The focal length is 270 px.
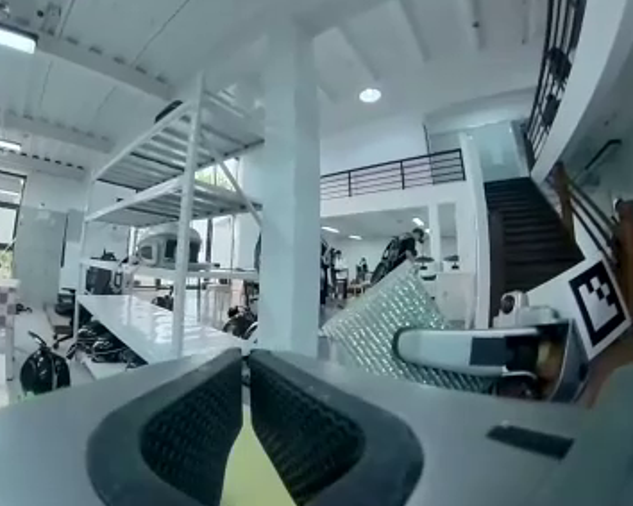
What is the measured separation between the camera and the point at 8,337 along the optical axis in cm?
127.8

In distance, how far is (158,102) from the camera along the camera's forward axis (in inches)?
89.10

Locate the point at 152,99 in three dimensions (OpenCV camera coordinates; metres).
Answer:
(-1.636, -1.613, 2.165)

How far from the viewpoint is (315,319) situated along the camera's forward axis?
1446 mm

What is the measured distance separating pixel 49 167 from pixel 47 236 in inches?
55.48

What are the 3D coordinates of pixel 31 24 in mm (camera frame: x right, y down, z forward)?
(-2212, -1893, 911)

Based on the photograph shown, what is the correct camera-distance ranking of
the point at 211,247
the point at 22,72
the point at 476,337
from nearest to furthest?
the point at 476,337 → the point at 22,72 → the point at 211,247

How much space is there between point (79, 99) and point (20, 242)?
10.483 ft

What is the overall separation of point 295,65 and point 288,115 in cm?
35.7

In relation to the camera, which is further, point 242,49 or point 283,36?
point 242,49

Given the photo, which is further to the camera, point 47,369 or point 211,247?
point 211,247

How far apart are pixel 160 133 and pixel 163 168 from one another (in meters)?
0.720

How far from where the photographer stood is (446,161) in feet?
23.347

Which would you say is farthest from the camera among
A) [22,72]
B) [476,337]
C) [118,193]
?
[118,193]

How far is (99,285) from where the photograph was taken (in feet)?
8.377

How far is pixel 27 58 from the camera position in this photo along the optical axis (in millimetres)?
1226

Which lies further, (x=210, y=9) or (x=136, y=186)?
(x=136, y=186)

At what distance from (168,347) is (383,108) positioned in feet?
25.567

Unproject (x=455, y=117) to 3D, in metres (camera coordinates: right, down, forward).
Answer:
(4.181, -3.739, 7.197)

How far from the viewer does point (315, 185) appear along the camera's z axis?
147.4 cm

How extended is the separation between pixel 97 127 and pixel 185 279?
3705mm

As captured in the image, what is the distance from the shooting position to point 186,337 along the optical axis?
4.936 feet

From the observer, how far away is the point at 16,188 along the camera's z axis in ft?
9.649
